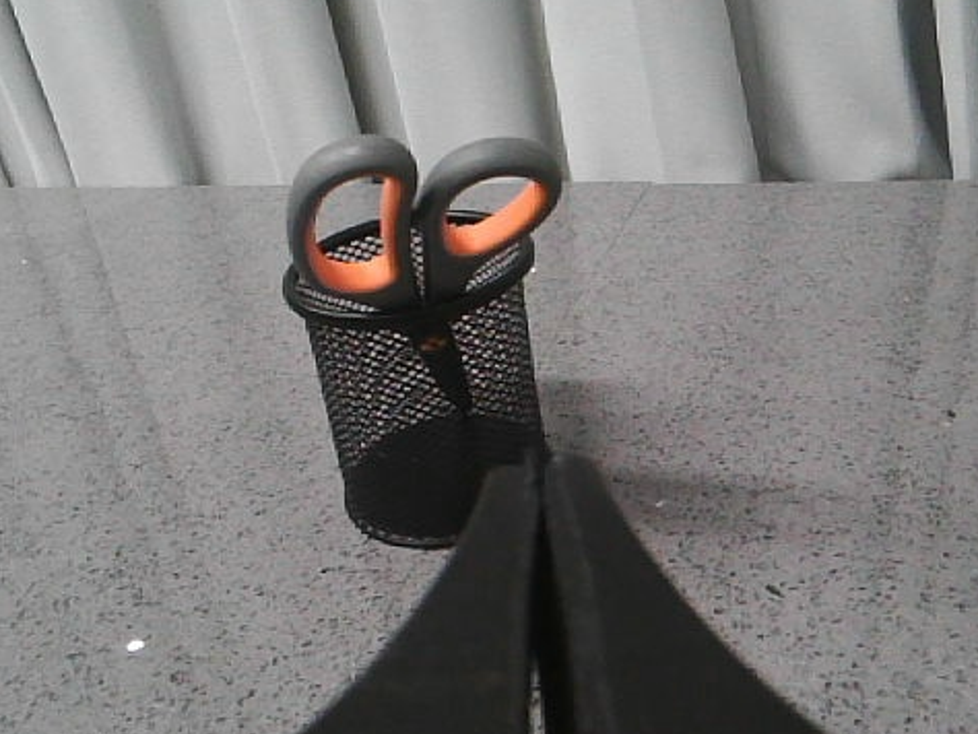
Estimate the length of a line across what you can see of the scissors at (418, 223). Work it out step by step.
Physical size ≈ 7.4 cm
Edge pixels: (287, 220), (534, 227)
Apparent size = sqrt((534 - 287)^2 + (227 - 220)^2) = 247 px
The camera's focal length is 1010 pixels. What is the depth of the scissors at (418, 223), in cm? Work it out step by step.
Distance from the camera = focal length * physical size / apparent size = 1010 * 7.4 / 247 = 30.3 cm
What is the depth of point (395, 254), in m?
0.299
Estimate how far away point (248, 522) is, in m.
0.391
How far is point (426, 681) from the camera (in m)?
0.072
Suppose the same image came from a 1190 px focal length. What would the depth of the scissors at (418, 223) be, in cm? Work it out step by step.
Distance from the camera = focal length * physical size / apparent size = 1190 * 7.4 / 247 = 35.7 cm
